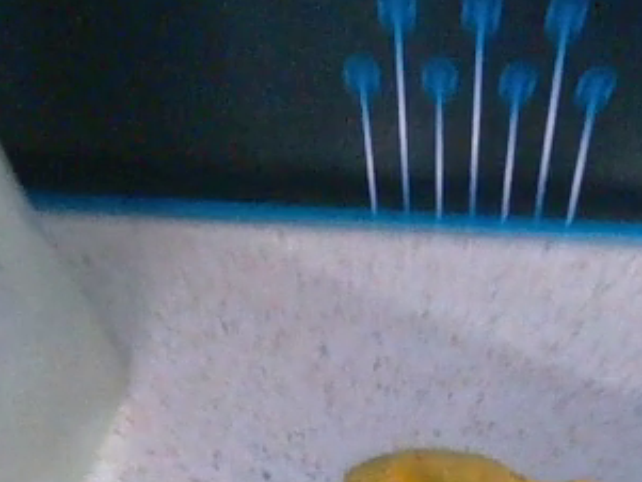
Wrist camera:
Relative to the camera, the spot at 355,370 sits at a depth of 40.7 cm.
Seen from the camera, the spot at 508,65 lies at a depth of 38.5 cm.
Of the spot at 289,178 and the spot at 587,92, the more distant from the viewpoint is the spot at 289,178.
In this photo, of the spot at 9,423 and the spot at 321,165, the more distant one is the spot at 321,165.
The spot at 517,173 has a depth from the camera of 44.0 cm.
